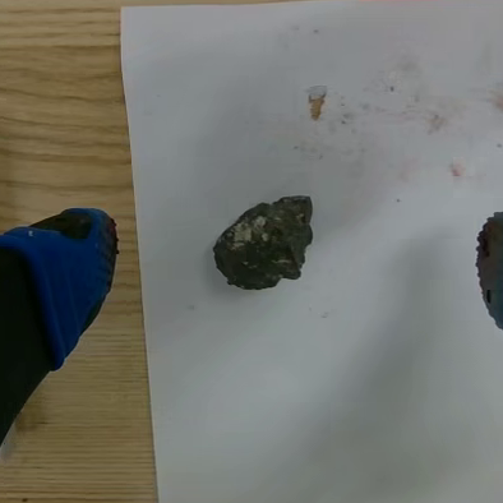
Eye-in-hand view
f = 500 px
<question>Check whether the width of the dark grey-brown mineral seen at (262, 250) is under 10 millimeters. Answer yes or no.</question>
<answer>no</answer>
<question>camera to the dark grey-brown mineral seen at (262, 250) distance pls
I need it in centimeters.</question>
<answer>Its depth is about 12.9 centimeters.</answer>
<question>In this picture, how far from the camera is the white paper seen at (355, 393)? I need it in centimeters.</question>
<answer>Around 15.9 centimeters.</answer>
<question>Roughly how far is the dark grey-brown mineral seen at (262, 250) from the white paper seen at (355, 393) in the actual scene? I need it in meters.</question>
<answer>0.063 meters</answer>
